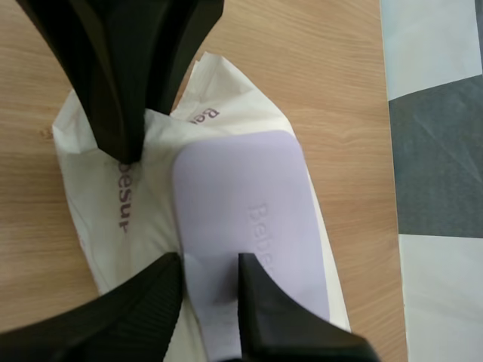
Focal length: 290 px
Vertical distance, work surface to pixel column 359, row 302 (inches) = 0.0
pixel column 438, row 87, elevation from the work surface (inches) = 1.8
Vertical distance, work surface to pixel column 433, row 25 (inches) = 1.7
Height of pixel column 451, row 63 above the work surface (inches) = 2.3
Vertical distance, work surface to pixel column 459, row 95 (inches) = 2.4
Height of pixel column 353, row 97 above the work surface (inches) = 0.0
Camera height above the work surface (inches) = 7.4
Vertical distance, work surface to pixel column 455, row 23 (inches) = 2.5
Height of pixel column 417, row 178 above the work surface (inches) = 0.8
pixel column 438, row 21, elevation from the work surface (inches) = 1.9
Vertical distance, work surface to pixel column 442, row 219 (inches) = 1.6
